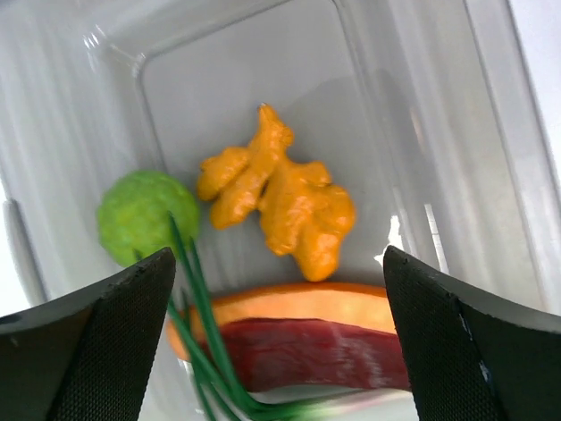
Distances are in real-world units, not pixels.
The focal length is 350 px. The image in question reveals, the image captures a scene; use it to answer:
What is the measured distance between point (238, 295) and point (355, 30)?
0.729ft

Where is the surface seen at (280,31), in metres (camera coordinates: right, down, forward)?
(0.000, -0.141, 0.272)

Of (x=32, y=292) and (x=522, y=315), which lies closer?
(x=522, y=315)

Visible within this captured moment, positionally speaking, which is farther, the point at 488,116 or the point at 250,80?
the point at 250,80

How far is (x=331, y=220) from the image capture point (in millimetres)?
247

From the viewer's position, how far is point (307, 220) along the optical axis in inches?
9.86

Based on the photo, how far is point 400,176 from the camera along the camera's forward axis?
0.263 metres

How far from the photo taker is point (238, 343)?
0.889 ft

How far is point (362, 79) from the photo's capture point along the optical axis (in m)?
0.263

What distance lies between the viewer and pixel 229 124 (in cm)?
28.7

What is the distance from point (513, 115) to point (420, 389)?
8.74 inches

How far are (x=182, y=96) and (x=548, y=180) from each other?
28.8 cm

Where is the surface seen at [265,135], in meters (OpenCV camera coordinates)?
(-0.011, -0.056, 0.257)

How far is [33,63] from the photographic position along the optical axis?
0.321 metres

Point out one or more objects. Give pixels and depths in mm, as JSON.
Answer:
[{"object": "bin", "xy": [100, 48], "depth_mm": 306}]

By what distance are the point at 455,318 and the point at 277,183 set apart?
0.184 meters

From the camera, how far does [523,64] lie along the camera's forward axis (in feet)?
0.795

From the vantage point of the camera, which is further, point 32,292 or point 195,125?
point 32,292
